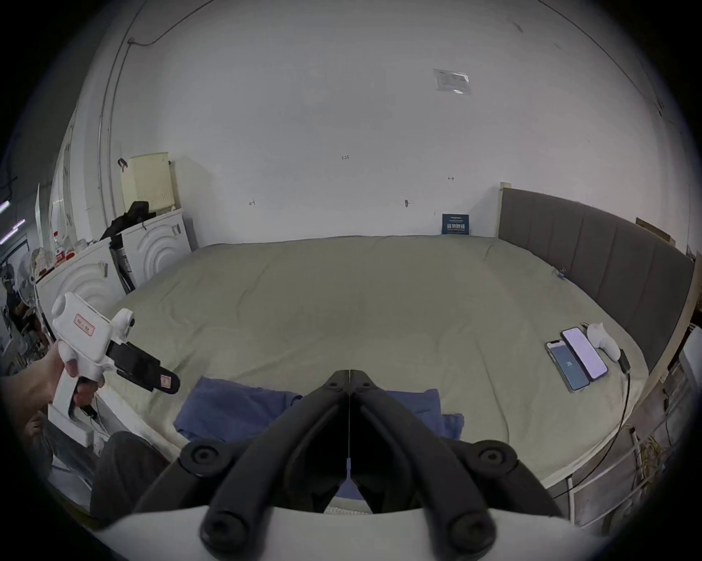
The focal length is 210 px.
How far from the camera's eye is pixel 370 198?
1.130 meters

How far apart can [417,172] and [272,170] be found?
85.9 cm

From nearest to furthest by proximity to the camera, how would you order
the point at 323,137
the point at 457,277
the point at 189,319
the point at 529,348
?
the point at 529,348 → the point at 189,319 → the point at 457,277 → the point at 323,137

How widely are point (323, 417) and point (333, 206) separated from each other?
1.208 m

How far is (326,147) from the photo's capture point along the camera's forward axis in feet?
3.326

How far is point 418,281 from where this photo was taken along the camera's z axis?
24.19 inches

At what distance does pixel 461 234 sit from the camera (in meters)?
1.149

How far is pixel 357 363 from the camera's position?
359 millimetres

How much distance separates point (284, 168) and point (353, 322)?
42.03 inches

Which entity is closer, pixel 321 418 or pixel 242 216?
pixel 321 418

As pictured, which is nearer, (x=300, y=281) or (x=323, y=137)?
(x=300, y=281)

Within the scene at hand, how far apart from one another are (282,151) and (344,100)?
18.72 inches

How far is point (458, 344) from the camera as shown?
14.62 inches

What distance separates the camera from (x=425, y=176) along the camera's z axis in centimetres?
103.7

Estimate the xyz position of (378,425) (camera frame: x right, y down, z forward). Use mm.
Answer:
(10, 52, 62)

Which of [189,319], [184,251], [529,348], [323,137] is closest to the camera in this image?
[529,348]

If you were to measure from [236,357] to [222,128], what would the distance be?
4.785 feet

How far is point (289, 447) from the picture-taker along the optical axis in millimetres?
48

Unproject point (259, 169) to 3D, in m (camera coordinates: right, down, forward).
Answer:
(-0.572, -0.696, 1.095)

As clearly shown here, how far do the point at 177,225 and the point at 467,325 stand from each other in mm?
1730

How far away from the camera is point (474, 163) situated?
0.952 metres

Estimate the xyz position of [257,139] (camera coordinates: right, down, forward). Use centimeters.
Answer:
(-57.8, -87.3, 100.6)

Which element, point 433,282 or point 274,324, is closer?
point 274,324
